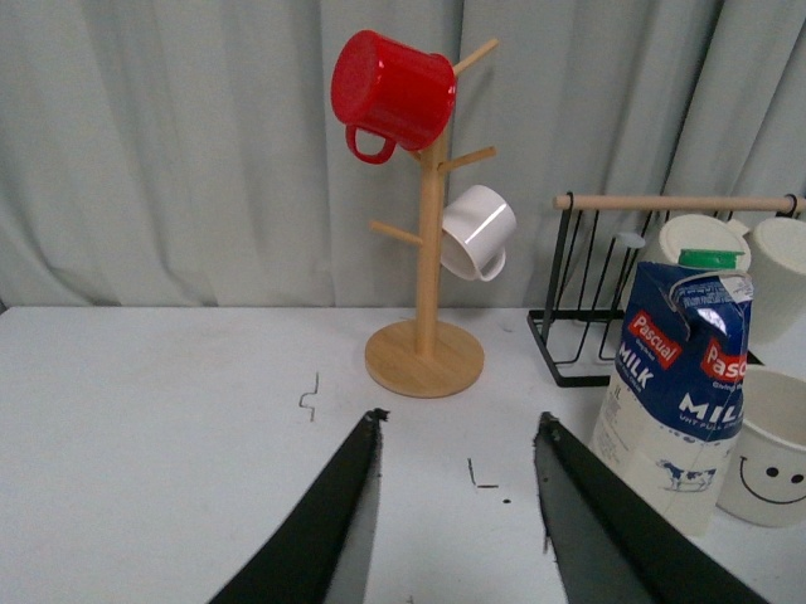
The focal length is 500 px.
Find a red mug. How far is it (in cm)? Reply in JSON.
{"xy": [393, 91], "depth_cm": 34.3}
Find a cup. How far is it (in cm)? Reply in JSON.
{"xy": [480, 223], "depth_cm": 46.8}
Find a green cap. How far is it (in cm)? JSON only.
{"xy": [695, 258], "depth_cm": 30.0}
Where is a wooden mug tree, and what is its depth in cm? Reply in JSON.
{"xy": [423, 357], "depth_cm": 52.2}
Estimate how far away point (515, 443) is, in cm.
43.8
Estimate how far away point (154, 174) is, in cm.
51.0
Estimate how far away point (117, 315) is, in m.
0.61
